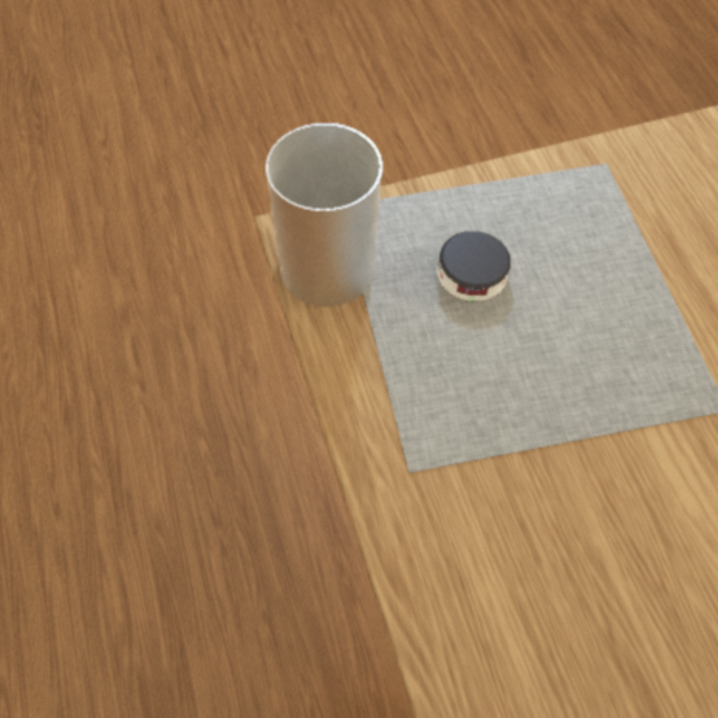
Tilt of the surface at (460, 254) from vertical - 90 degrees
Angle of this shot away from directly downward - 29 degrees
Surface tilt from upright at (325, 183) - 1 degree
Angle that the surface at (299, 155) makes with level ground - 90 degrees
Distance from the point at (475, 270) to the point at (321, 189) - 0.206 m
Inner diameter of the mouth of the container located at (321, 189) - 0.116 m
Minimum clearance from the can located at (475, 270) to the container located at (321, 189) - 0.076 m
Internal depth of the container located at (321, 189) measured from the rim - 0.172 m
